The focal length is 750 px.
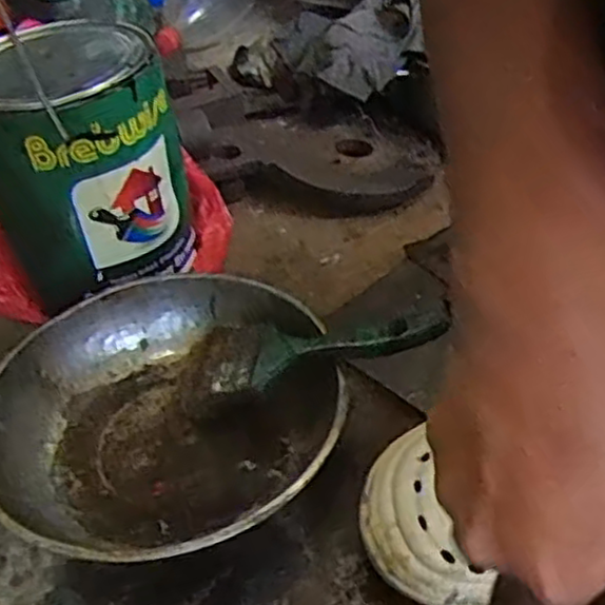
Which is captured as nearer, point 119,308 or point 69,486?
point 69,486

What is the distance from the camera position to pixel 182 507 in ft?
1.679

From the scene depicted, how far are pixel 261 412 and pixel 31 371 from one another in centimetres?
18.4

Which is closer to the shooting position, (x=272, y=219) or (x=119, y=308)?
(x=119, y=308)

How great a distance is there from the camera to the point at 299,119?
882mm

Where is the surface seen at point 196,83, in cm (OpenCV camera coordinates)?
(-13.0, -26.8, 91.9)

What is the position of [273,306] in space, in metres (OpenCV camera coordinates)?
(-0.022, 0.003, 0.575)

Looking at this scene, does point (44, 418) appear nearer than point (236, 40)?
Yes

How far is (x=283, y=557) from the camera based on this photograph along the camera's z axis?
0.480m

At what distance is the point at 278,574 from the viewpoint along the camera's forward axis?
0.471 m

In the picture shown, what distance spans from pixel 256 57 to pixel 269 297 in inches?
23.63

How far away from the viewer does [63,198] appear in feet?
1.919

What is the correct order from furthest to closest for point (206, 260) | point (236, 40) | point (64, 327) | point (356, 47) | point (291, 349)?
point (236, 40) → point (356, 47) → point (206, 260) → point (64, 327) → point (291, 349)

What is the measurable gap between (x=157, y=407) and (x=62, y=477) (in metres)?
0.088

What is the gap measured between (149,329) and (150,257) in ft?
0.210

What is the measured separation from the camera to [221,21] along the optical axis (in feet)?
3.843

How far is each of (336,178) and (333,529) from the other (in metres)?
0.392

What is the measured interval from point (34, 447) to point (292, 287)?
0.862 feet

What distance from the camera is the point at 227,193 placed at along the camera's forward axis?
774 millimetres

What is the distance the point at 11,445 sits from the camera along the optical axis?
0.536 meters

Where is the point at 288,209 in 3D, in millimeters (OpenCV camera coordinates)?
(-15, -97, 781)

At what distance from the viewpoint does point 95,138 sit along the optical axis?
0.556 m

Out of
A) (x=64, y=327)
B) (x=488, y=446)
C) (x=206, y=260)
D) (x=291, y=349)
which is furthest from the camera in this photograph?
(x=206, y=260)
